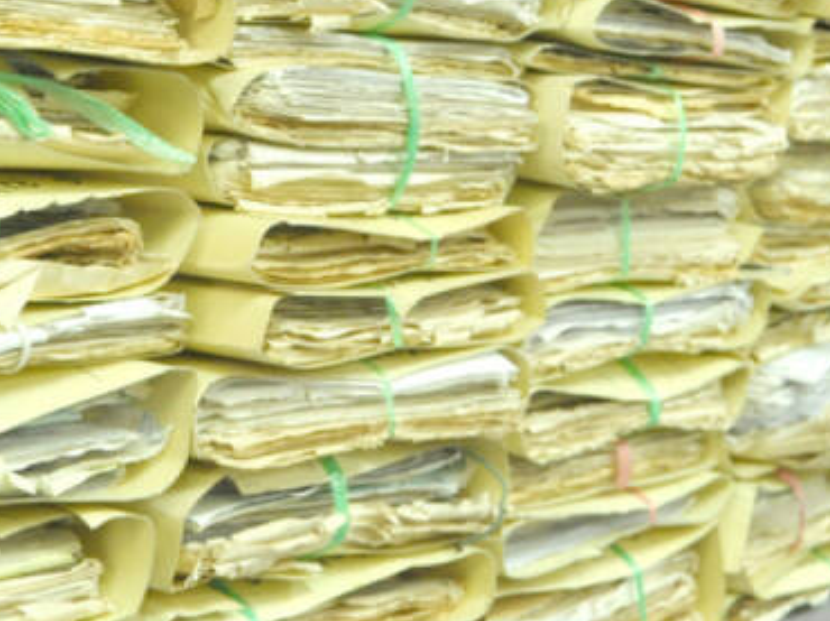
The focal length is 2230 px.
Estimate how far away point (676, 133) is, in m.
2.498
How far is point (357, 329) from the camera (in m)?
2.113
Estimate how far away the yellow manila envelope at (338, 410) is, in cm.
211.1
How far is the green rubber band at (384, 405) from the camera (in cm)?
214.5
